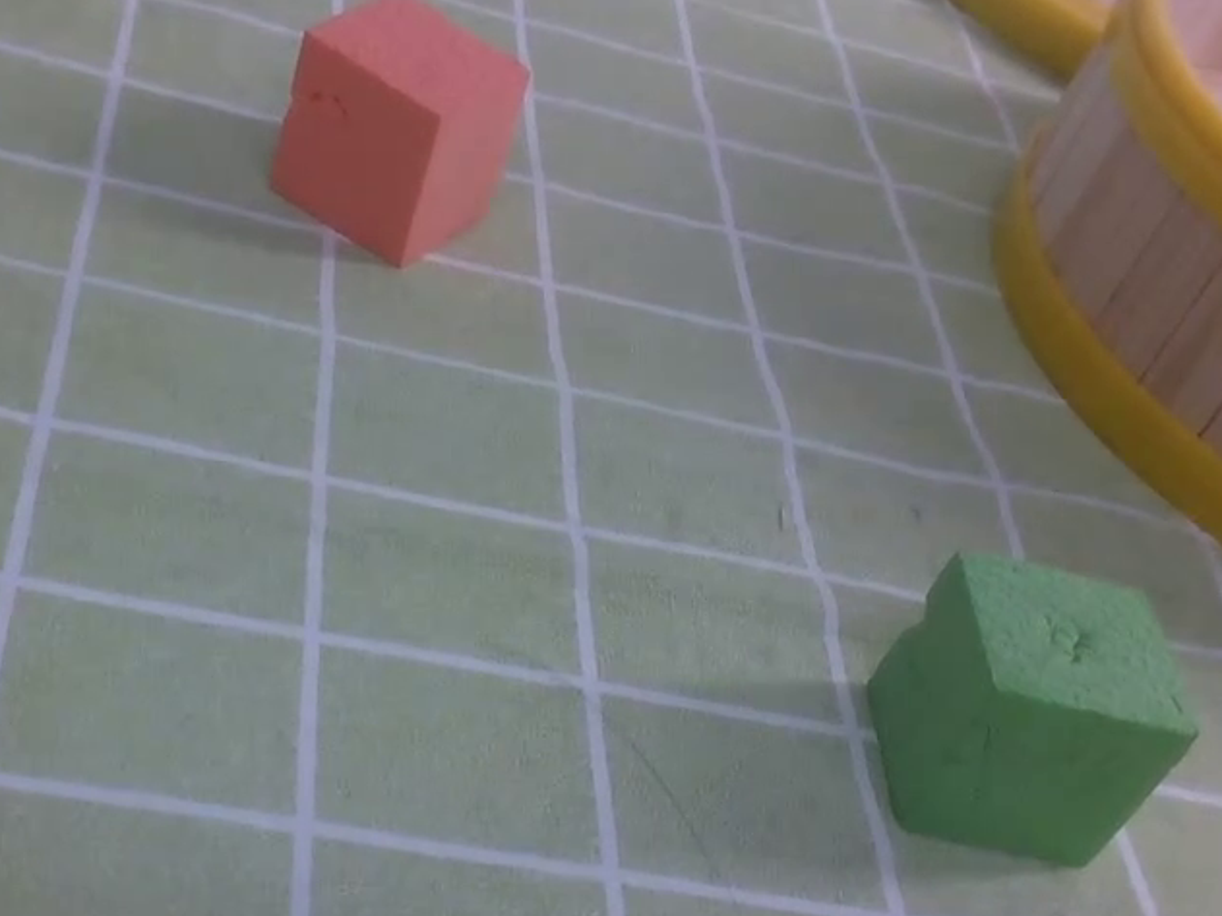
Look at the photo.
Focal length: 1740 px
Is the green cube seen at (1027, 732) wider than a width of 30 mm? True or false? true
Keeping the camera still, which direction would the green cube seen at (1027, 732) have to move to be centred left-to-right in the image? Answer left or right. left
